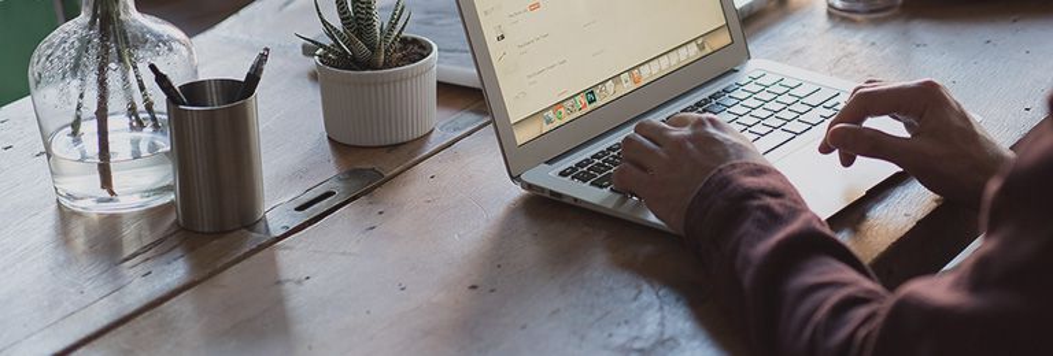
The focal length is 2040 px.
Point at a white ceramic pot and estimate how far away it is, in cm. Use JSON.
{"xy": [380, 102], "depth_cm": 147.6}
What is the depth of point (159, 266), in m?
1.305
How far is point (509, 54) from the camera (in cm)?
139.5
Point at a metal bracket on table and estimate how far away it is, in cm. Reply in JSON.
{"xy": [317, 201], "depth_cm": 140.2}
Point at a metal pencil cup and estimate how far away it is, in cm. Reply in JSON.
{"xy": [215, 158], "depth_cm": 131.6}
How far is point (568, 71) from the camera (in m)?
1.438
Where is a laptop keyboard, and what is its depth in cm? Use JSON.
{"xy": [739, 110], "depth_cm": 150.6}
